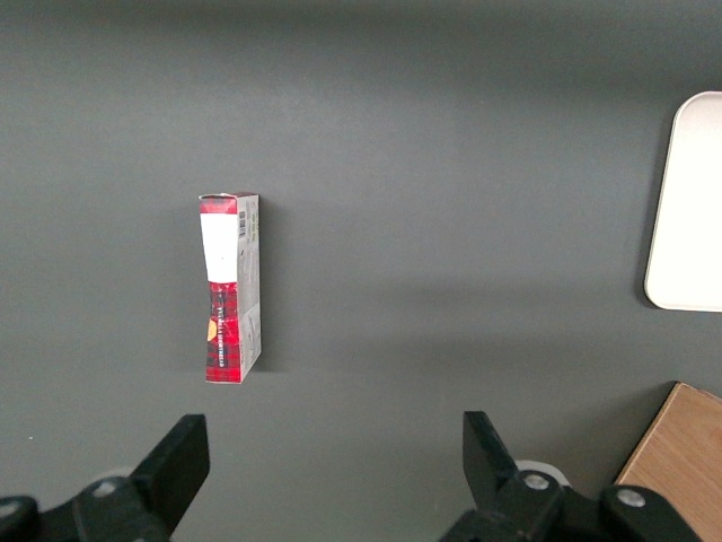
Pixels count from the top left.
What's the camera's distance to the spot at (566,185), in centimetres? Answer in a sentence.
The spot at (566,185) lies at roughly 51.8 cm from the camera.
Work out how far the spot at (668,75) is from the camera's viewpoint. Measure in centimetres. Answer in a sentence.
From the viewpoint of this photo, the spot at (668,75) is 49.5 cm away.
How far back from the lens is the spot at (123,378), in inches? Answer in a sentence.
The camera sees the spot at (123,378) at a depth of 22.1 in.
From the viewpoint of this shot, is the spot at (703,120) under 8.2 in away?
no
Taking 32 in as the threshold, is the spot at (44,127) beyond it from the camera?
no
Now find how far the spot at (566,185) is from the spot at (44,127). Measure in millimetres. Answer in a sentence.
The spot at (44,127) and the spot at (566,185) sit about 612 mm from each other.
